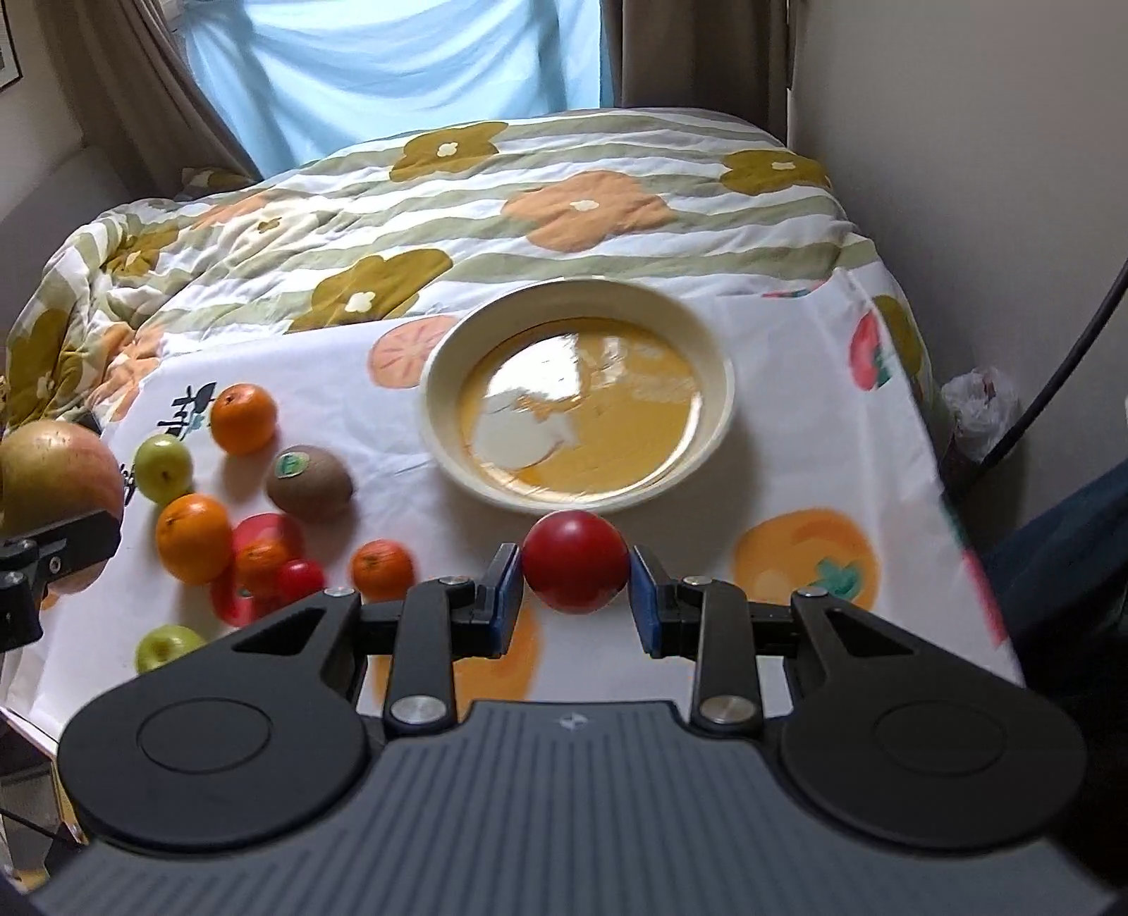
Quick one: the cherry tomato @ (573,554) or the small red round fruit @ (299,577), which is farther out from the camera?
The small red round fruit
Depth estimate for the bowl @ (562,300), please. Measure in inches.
Approximately 15.2 in
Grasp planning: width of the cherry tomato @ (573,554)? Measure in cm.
Approximately 2.6 cm
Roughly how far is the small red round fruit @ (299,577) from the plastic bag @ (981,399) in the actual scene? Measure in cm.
Approximately 87.5 cm
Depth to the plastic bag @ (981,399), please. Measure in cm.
Approximately 62.6 cm
